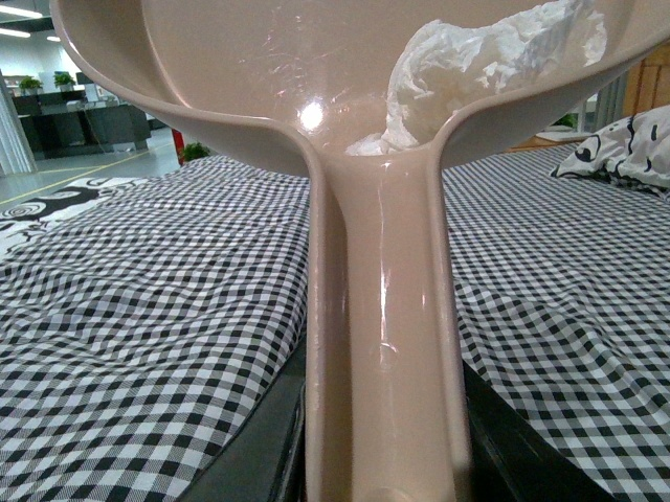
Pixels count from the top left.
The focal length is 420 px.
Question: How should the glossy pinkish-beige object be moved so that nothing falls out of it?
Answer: Grip it firmly by its handle and keep it level while moving it slowly.

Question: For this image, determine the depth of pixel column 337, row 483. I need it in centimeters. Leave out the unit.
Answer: 7

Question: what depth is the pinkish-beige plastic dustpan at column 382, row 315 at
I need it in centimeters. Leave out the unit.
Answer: 9

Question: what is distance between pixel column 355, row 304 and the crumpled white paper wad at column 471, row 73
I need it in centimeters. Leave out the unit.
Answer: 8

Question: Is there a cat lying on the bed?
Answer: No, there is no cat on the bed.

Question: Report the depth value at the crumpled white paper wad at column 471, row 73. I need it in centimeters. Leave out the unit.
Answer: 12

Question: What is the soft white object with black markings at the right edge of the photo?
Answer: A pillow

